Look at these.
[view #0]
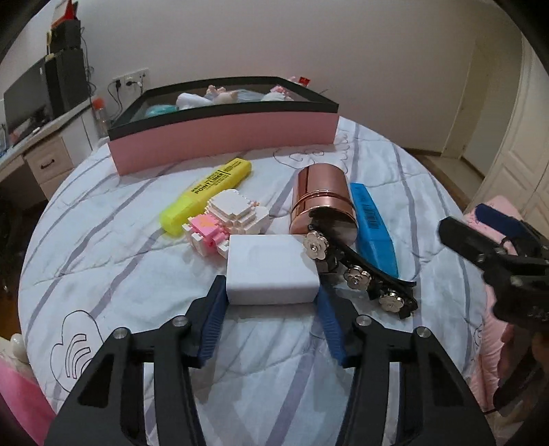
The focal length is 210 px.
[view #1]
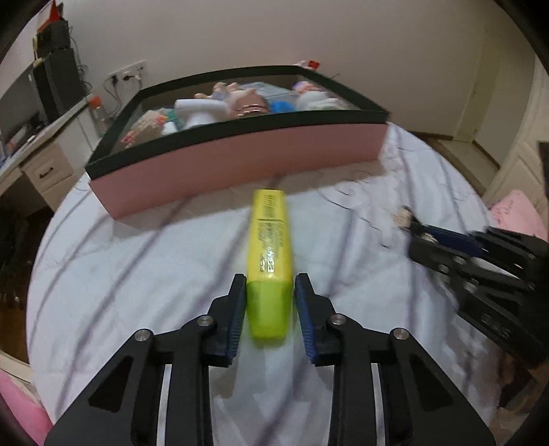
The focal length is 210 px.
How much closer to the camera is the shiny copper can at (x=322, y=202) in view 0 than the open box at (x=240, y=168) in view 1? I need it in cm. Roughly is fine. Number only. 4
